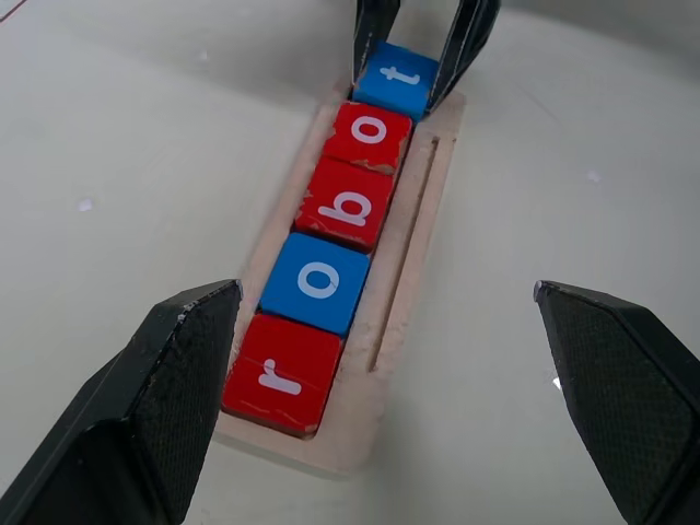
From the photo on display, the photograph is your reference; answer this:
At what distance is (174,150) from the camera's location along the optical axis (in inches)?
7.13

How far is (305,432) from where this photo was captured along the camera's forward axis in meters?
0.128

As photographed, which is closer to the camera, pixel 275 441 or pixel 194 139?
pixel 275 441

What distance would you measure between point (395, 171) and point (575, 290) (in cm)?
9.4

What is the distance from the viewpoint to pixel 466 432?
0.135 metres

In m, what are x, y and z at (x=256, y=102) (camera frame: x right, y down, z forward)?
(-0.042, -0.073, 0.194)

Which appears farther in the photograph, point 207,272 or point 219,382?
point 207,272

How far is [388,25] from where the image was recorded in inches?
7.35

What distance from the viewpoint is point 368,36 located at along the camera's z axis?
18.0cm

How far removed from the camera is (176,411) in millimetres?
67

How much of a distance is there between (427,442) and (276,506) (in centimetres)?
4.8

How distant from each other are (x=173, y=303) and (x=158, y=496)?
3.0 centimetres

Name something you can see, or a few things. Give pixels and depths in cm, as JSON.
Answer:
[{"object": "pale wood tray", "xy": [409, 275], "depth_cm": 15.3}]

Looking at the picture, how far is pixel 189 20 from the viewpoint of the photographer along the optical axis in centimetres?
21.1

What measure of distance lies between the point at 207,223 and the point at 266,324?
5.3 cm

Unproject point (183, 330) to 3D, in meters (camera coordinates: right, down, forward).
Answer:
(-0.027, 0.011, 0.070)

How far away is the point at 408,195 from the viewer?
16.8 cm

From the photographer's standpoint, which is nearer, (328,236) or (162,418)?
(162,418)
